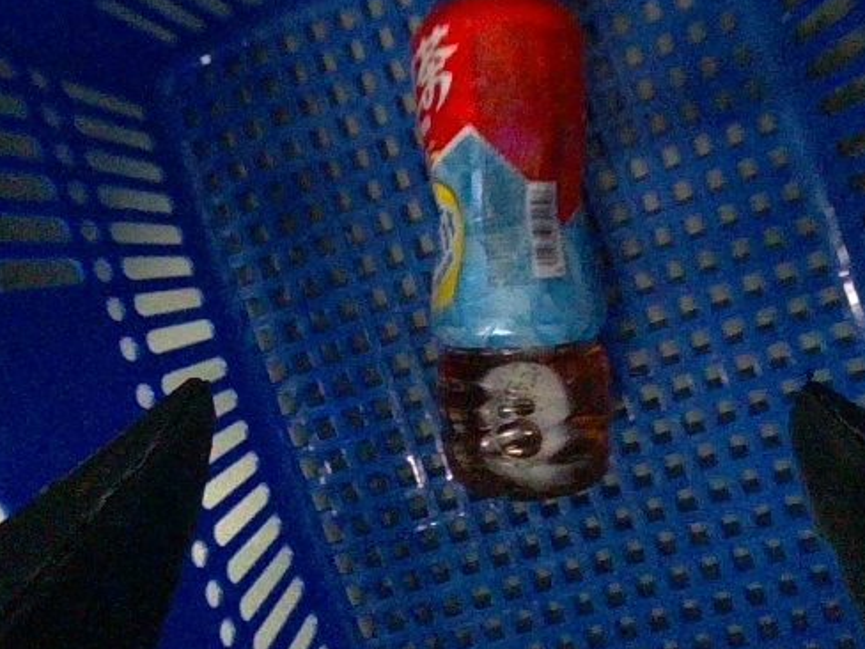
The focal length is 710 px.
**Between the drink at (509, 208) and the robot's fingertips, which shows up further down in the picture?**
The robot's fingertips.

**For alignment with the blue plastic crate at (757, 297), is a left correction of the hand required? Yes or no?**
No.

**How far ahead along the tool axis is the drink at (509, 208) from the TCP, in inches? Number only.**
5.8

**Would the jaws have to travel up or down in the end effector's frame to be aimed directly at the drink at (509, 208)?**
down

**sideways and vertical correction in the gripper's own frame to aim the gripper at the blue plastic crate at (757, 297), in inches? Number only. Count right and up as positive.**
4.9, -3.7

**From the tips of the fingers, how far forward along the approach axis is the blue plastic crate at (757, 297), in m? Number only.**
0.168

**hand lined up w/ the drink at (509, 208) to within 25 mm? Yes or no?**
No.

